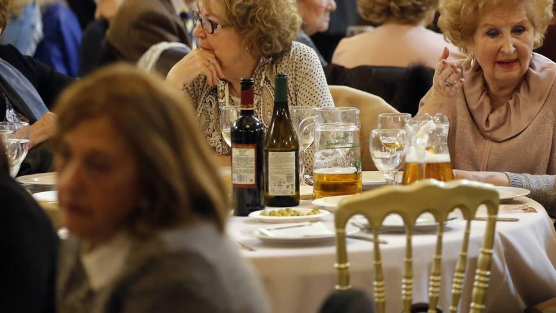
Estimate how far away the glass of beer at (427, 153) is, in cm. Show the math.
Opposite edges: (427, 115), (427, 179)
Actual size ≈ 13.8 cm
Size in pixels = 179 − 115 = 64 px
Focal length ≈ 2380 px
Depth = focal length × actual size / size in pixels = 2380 × 13.8 / 64 = 513.2 cm
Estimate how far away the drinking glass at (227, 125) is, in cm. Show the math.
Opposite edges: (229, 105), (229, 146)
Actual size ≈ 9.4 cm
Size in pixels = 146 − 105 = 41 px
Depth = focal length × actual size / size in pixels = 2380 × 9.4 / 41 = 545.7 cm
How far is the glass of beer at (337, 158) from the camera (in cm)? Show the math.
Opposite edges: (337, 107), (337, 195)
Actual size ≈ 20.1 cm
Size in pixels = 195 − 107 = 88 px
Depth = focal length × actual size / size in pixels = 2380 × 20.1 / 88 = 543.6 cm
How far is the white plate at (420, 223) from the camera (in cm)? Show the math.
Opposite edges: (349, 222), (459, 219)
Actual size ≈ 22.2 cm
Size in pixels = √((459 − 349)² + (222 − 219)²) = 110 px
Depth = focal length × actual size / size in pixels = 2380 × 22.2 / 110 = 480.3 cm
